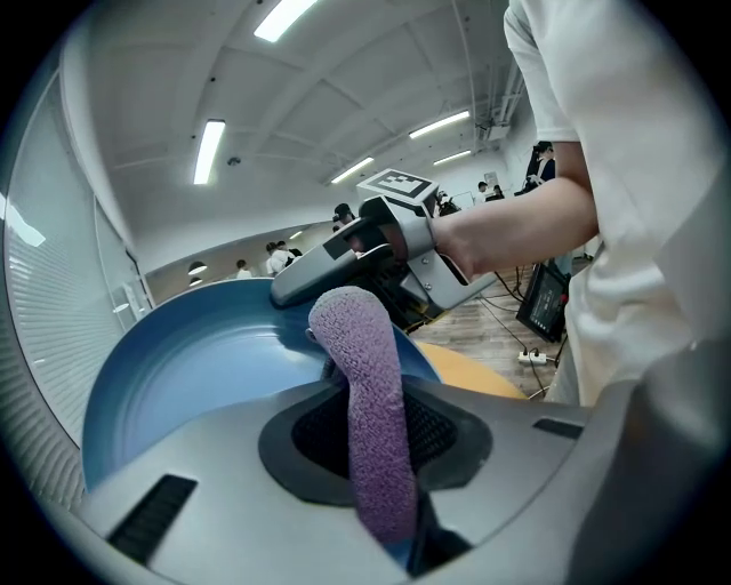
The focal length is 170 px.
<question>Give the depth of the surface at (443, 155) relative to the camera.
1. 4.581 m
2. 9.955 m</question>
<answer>1</answer>
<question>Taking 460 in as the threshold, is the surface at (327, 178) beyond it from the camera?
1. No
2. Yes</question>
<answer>1</answer>
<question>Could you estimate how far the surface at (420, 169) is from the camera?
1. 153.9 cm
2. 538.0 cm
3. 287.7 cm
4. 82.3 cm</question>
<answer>2</answer>
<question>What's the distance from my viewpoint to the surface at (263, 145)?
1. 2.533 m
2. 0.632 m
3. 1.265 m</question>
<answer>1</answer>
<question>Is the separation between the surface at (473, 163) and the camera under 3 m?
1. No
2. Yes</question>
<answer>1</answer>
